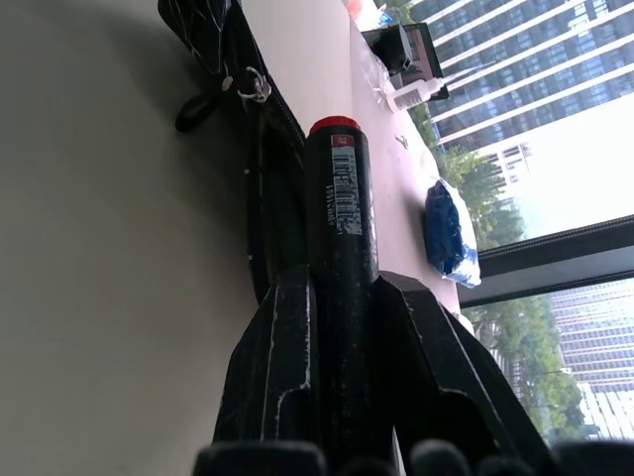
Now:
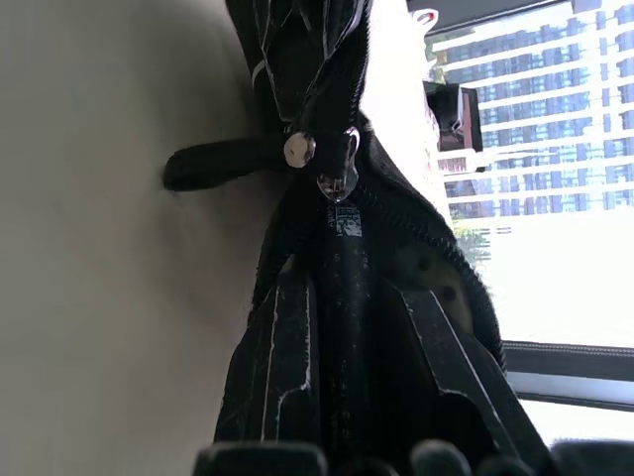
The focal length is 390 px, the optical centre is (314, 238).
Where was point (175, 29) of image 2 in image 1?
[133, 39]
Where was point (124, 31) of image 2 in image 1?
[103, 49]
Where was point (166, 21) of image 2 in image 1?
[126, 36]
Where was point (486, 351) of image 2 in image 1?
on the gripper
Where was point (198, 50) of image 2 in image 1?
[151, 49]
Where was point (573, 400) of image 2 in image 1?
[582, 279]
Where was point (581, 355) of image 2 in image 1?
[579, 236]
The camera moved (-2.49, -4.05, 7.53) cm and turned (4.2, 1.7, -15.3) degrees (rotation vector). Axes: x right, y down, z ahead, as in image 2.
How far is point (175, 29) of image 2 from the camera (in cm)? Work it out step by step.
Match in image 1: (133, 39)
Lens distortion: small
With the camera's turn undone = (133, 39) rotated by (-4.2, -1.7, 15.3) degrees = (180, 31)
Disparity in x = 180 - 175 = 5 px, too small to triangulate
Depth ≈ 13.5 cm
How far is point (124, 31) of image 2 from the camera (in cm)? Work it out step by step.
Match in image 1: (103, 49)
Lens distortion: small
With the camera's turn undone = (103, 49) rotated by (-4.2, -1.7, 15.3) degrees = (149, 32)
Disparity in x = 149 - 124 = 25 px
Pixels from centre = 149 - 314 = -165 px
Depth = (focal length · move right - pixels from centre · move ahead) / disparity = (390 · (-2.49) - (-165) · 7.53) / 25 = (-971.1 - (-1242.45)) / 25 = 271.35 / 25 = 10.9 cm
